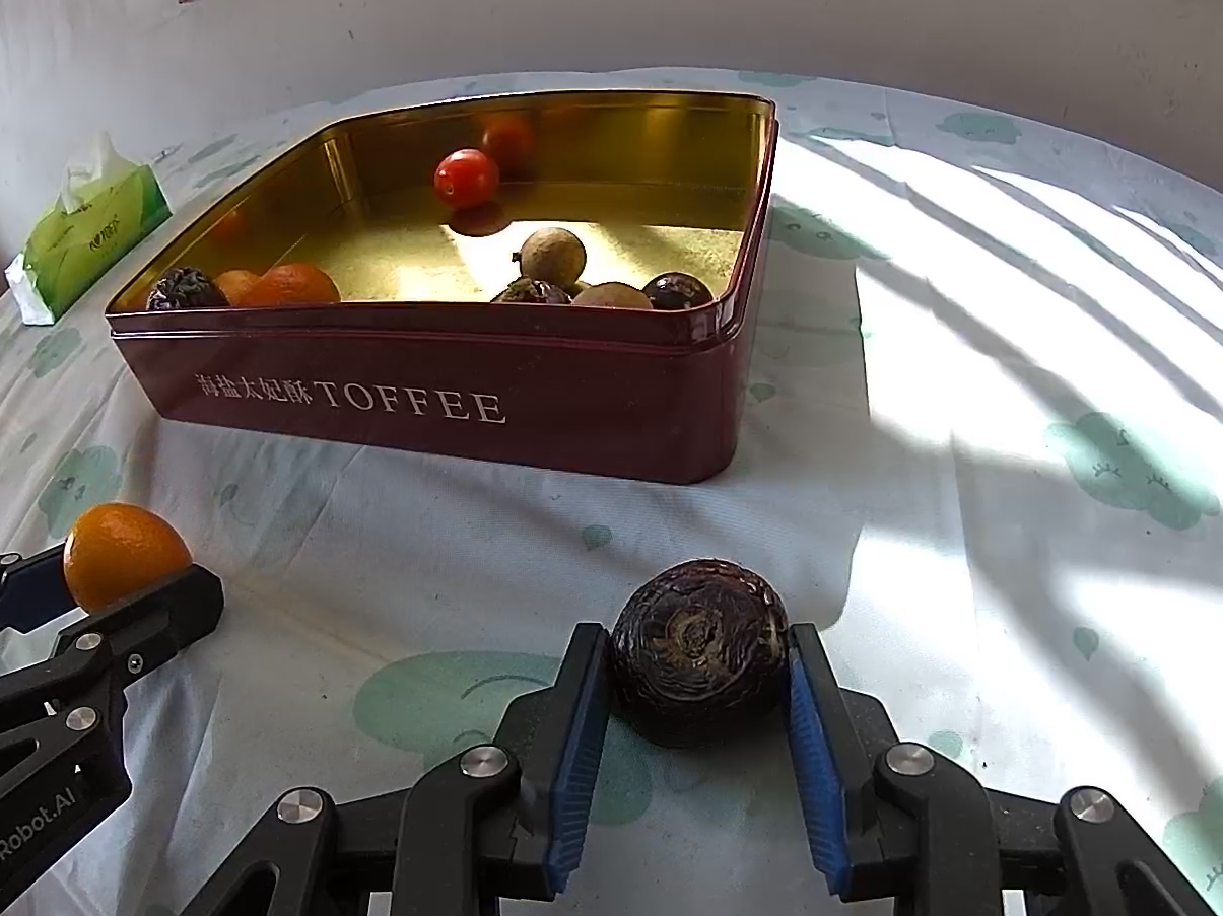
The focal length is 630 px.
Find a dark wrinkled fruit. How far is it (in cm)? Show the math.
Pixel: (699, 644)
Opposite edges: (699, 560), (699, 744)
Apparent size = 744 − 560 = 184 px
Real size ≈ 3.4 cm
Distance from the camera = focal length × real size ÷ apparent size = 630 × 3.4 ÷ 184 = 11.6 cm
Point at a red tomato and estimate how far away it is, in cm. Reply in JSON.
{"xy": [469, 177], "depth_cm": 24.7}
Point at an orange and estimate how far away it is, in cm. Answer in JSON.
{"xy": [299, 282], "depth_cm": 16.5}
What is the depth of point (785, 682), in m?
0.111
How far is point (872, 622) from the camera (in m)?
0.132
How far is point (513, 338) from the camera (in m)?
0.130
